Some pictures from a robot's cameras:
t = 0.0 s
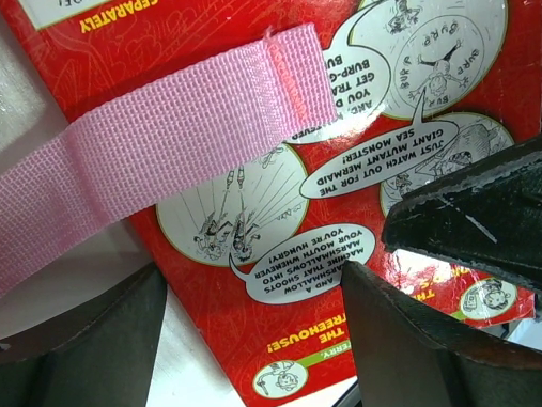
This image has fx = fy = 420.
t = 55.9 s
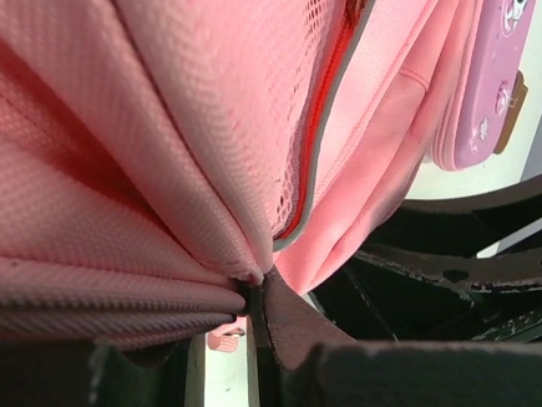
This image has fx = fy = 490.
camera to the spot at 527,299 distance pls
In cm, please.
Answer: 18.4cm
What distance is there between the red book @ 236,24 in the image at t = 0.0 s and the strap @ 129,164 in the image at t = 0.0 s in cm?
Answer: 4.4cm
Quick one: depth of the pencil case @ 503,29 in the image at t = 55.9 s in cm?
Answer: 35.4cm
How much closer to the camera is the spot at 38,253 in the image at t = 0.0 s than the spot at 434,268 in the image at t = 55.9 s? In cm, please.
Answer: 9.3cm
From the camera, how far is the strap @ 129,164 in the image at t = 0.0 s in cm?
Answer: 10.4cm
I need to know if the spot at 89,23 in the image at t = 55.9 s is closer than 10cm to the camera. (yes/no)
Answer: yes
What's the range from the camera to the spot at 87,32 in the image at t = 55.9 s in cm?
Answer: 7.0cm
